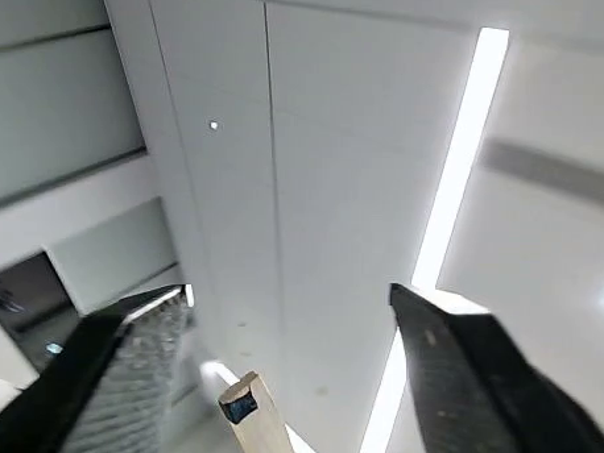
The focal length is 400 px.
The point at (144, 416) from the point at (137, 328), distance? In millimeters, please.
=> 17
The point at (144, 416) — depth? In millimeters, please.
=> 71
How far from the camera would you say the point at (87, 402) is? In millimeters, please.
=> 55
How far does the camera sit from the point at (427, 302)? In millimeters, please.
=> 80
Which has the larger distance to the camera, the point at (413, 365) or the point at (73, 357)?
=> point at (413, 365)
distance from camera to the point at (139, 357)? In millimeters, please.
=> 71
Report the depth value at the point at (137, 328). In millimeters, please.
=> 72
